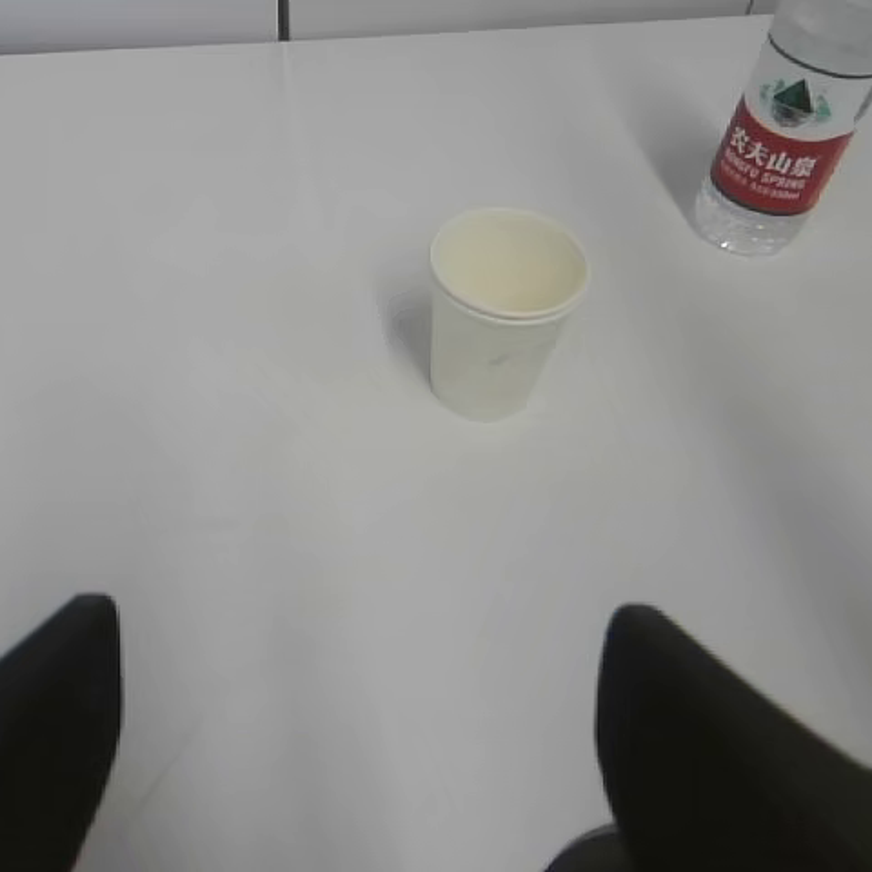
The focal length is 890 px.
(1) With x set to the cup's center column, would img[:, :x] contain the bottle at (831, 53)'s center?
A. yes
B. no
Solution: B
(2) If we keep only the pixel columns to the right of the cup's center, is the bottle at (831, 53)'s center kept?
A. yes
B. no
Solution: A
